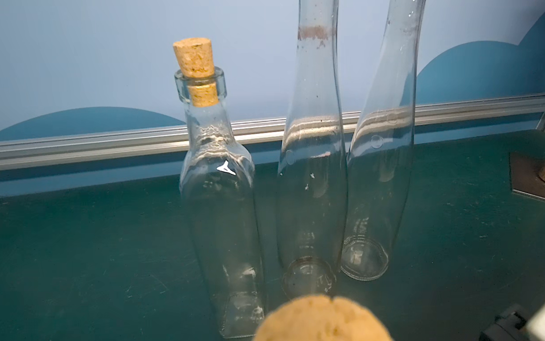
The depth of the surface at (303,124) is 234 mm.
The distance between the lens and the surface at (382,141) is 264 mm.
In camera coordinates, the surface at (475,71) has a depth of 575 mm.
The camera sees the surface at (254,120) at a depth of 533 mm.
Out of the surface at (113,236) and the surface at (136,191), the one further from the camera is the surface at (136,191).
